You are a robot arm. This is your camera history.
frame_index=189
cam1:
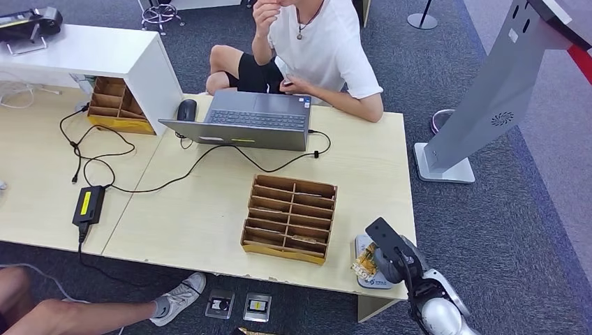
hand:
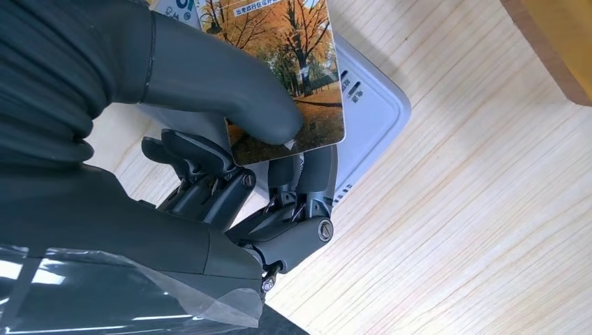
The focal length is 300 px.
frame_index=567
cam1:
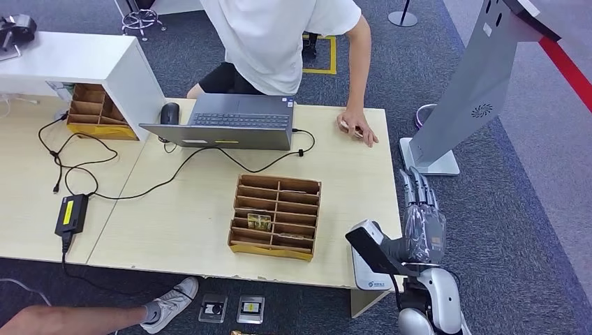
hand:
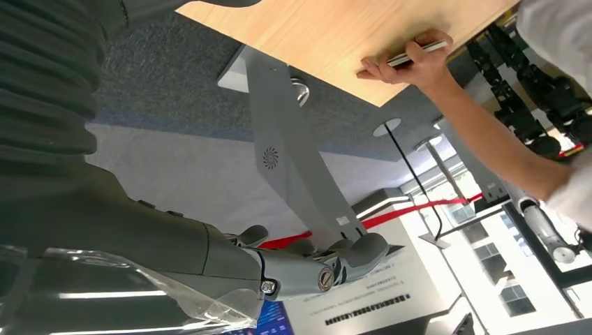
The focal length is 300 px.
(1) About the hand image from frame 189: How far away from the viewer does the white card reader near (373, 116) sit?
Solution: approx. 0.161 m
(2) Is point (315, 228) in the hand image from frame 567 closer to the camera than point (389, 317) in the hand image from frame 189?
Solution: no
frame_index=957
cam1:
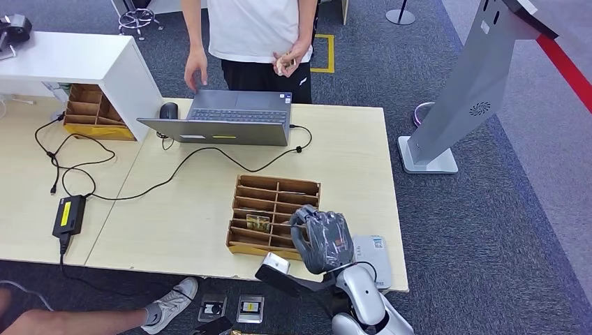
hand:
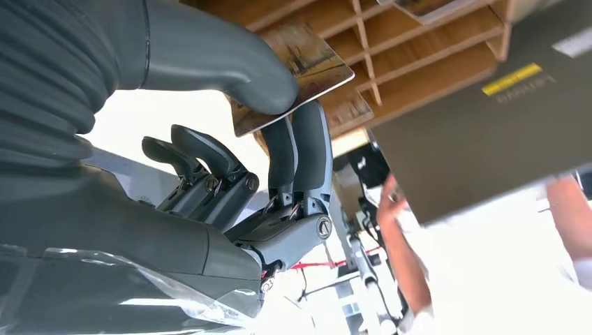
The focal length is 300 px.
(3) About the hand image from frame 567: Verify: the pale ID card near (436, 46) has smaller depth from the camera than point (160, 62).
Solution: yes
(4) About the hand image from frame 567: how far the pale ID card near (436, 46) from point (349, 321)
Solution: approx. 6.001 m
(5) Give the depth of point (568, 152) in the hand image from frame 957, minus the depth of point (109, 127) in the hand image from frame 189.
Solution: 0.087 m
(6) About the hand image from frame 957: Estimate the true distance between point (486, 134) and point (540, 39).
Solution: approx. 0.165 m
